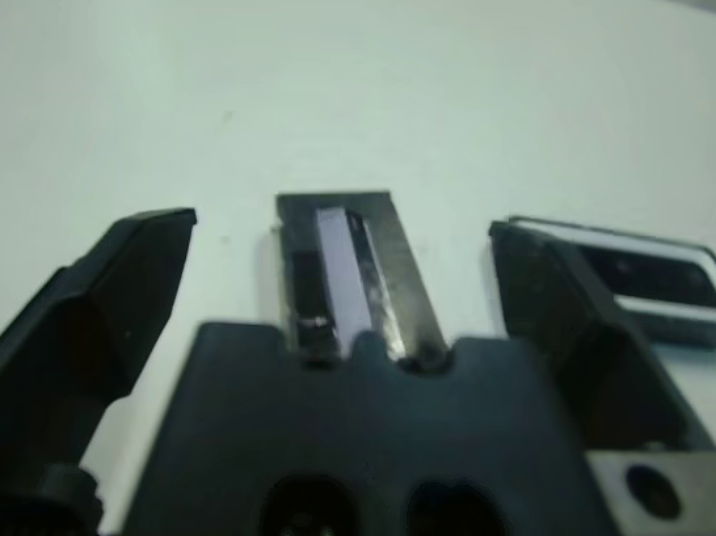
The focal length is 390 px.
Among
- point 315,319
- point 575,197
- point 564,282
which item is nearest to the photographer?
point 564,282

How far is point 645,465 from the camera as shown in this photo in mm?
51

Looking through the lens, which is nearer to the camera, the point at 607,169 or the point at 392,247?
the point at 392,247

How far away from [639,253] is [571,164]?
97 millimetres

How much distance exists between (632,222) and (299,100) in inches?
8.74

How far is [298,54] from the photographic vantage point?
0.964 ft

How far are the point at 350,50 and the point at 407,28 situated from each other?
0.081m

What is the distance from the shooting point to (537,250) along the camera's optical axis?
0.091 m

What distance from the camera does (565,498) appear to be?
1.69 inches

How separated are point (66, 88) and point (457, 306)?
0.261 m

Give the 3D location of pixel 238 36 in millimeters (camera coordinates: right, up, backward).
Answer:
(-94, 182, -295)

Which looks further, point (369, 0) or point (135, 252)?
point (369, 0)

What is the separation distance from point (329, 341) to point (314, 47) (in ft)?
0.876

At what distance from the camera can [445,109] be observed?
0.918ft

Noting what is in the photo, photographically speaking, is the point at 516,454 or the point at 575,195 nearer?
the point at 516,454

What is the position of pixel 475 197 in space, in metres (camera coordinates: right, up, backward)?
(0.068, 0.041, -0.228)

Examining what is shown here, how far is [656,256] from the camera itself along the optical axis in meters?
0.192

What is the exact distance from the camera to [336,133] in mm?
242

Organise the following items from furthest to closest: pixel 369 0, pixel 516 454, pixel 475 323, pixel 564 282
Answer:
pixel 369 0 > pixel 475 323 > pixel 564 282 > pixel 516 454

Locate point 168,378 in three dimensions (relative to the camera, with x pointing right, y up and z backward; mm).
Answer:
(-69, -40, -139)

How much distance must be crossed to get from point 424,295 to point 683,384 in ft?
0.423

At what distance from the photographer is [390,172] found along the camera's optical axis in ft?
0.749

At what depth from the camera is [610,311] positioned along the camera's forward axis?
7.4 cm
